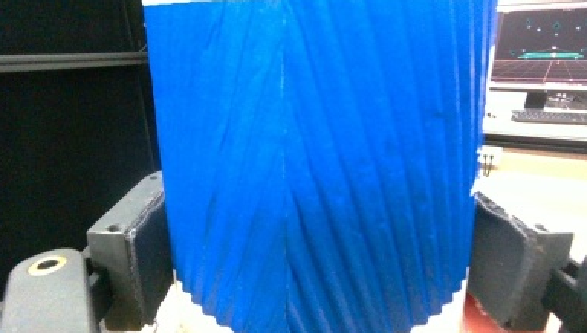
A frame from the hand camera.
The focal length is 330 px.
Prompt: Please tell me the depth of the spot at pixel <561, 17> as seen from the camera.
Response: 1.40 m

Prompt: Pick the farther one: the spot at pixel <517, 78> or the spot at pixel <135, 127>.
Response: the spot at pixel <517, 78>

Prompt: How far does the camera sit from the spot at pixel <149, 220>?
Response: 0.07 m

